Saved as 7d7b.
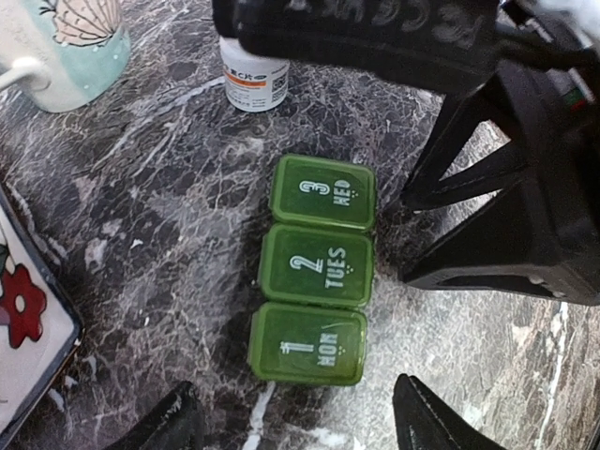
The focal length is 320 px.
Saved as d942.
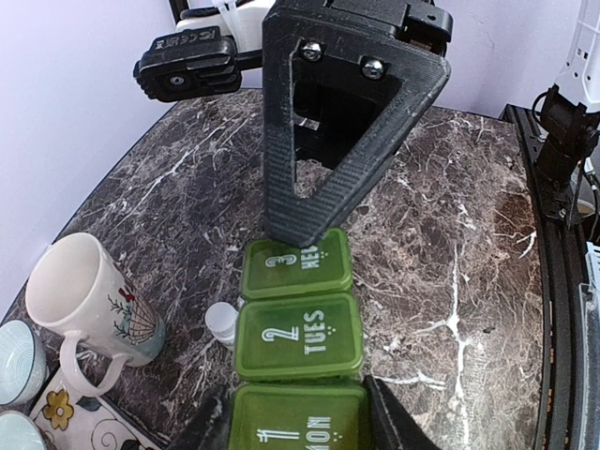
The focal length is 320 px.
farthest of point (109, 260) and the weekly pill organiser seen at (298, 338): point (109, 260)
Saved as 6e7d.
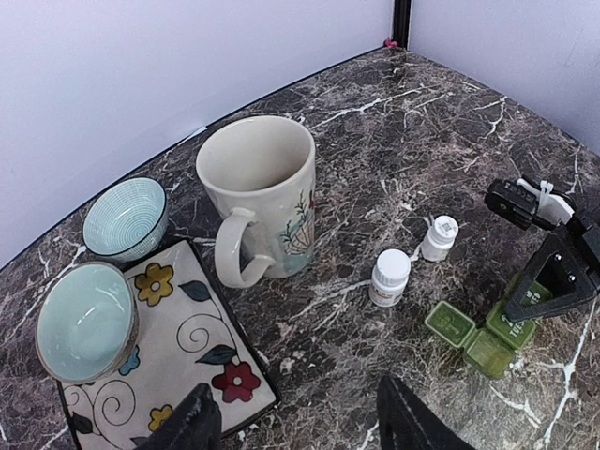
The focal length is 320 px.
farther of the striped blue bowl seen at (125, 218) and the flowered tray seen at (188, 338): the striped blue bowl
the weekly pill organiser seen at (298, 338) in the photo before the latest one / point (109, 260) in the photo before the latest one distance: 215 mm
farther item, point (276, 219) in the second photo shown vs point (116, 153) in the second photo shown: point (116, 153) in the second photo shown
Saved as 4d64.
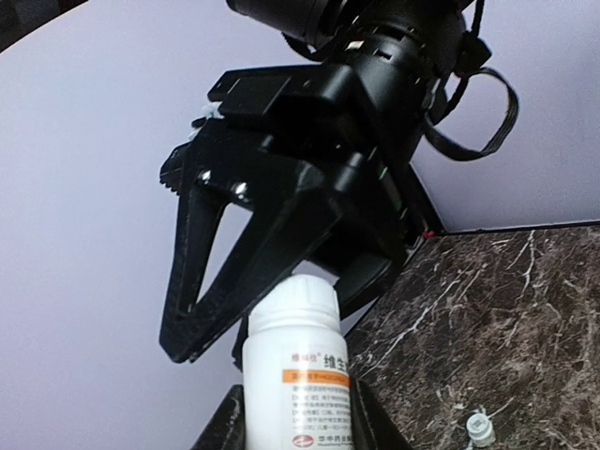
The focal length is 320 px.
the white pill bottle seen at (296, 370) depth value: 77 mm
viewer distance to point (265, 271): 86 mm
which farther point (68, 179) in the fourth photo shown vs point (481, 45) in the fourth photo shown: point (68, 179) in the fourth photo shown
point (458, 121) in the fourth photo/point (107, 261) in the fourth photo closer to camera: point (107, 261) in the fourth photo
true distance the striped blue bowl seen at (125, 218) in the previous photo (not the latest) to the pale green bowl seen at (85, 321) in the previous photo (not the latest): 137 mm
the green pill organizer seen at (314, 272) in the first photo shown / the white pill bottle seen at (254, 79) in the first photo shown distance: 88 mm
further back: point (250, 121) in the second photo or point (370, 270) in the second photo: point (250, 121) in the second photo
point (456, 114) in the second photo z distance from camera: 520 mm
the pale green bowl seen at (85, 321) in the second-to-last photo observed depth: 270 mm
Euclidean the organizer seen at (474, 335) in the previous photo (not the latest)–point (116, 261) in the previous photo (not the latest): 352 mm
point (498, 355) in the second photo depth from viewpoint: 261 mm
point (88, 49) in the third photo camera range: 329 mm
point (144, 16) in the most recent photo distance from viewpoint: 538 mm
